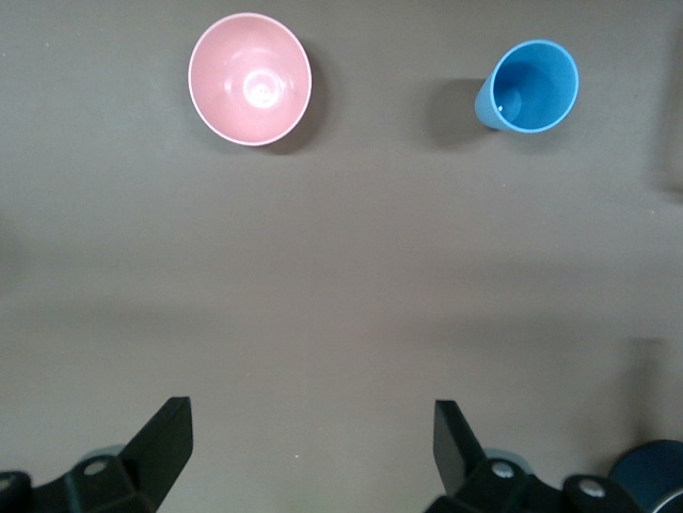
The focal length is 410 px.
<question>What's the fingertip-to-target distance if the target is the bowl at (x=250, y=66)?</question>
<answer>Around 0.44 m</answer>
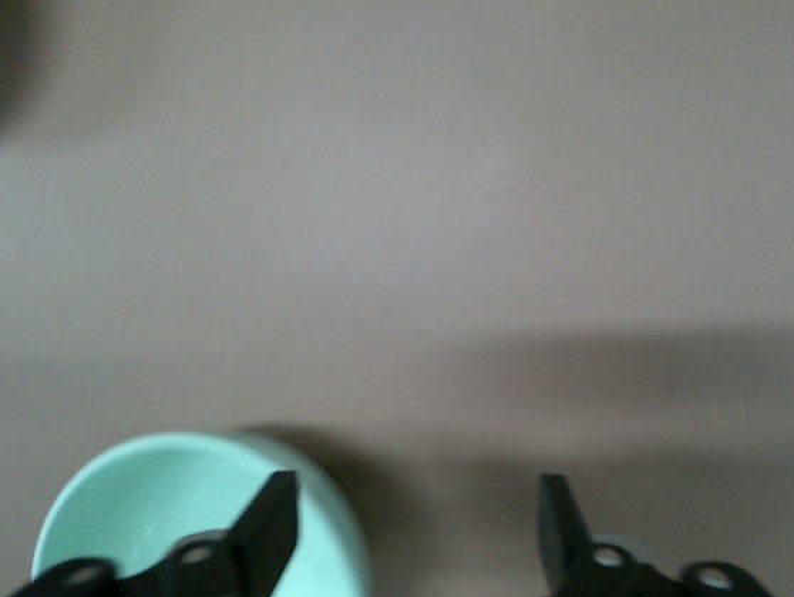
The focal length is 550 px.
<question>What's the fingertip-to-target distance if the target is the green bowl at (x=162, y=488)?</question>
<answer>Around 0.15 m</answer>
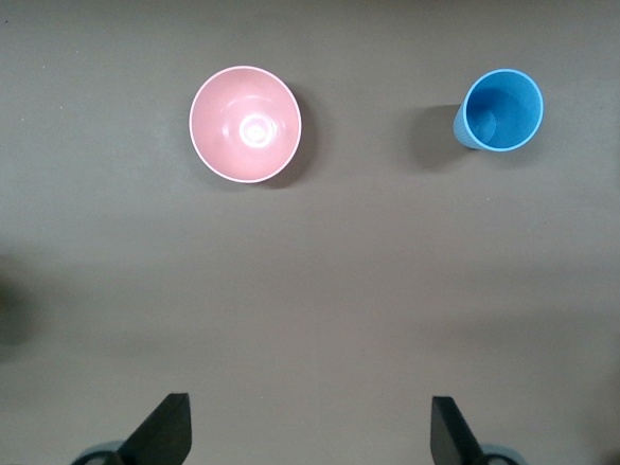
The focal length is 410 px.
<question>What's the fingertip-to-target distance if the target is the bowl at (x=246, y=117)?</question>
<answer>Around 0.45 m</answer>
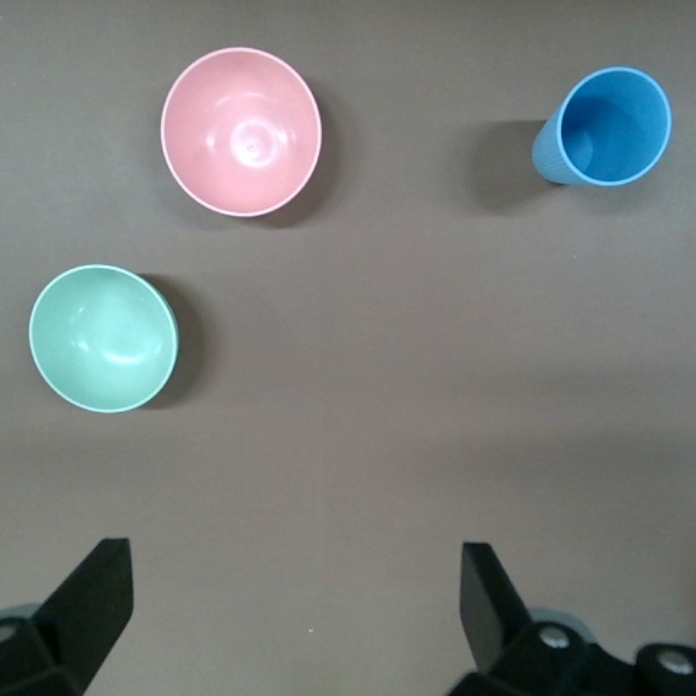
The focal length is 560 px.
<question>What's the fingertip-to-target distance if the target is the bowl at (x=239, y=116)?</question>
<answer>Around 0.44 m</answer>
